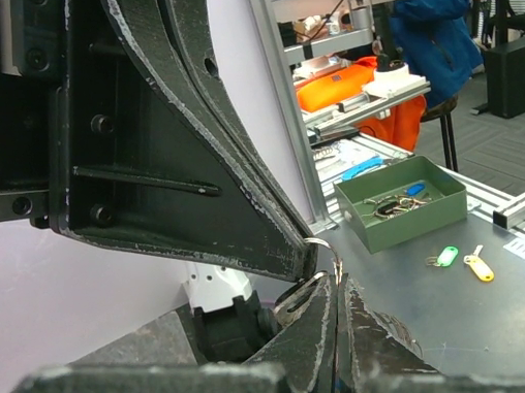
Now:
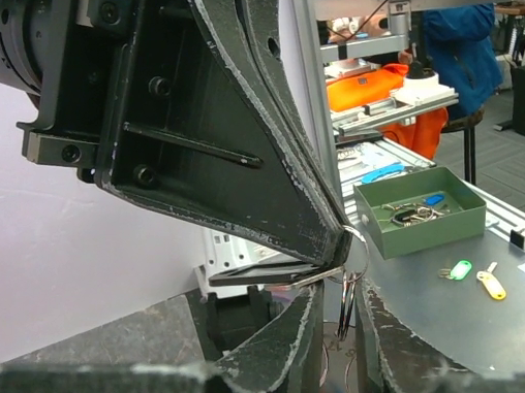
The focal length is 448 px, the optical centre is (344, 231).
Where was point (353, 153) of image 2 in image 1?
[331, 151]
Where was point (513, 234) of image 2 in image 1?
[495, 215]
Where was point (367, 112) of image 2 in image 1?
[341, 110]
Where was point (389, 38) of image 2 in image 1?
[353, 33]
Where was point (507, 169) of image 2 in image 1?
[488, 152]
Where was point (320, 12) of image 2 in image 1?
[281, 15]
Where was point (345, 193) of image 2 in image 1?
[326, 192]
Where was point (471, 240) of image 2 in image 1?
[455, 226]
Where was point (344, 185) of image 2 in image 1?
[324, 184]
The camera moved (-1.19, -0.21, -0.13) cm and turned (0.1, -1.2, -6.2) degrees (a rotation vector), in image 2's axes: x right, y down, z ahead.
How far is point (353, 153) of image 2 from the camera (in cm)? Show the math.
Match in image 1: (331, 151)
Lens distortion: small
Corrected for the turn = (331, 151) rotated by (-0.1, 1.2, 6.2) degrees = (349, 151)
Shift in x = 349 - 353 = -4 px, too small to triangulate
Estimated depth ≈ 118.8 cm
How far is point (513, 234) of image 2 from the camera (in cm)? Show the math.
Match in image 1: (495, 215)
Lens distortion: small
Corrected for the turn = (495, 215) rotated by (-0.1, 1.2, 6.2) degrees = (506, 233)
Shift in x = 506 - 513 = -7 px, too small to triangulate
Estimated depth ≈ 76.2 cm
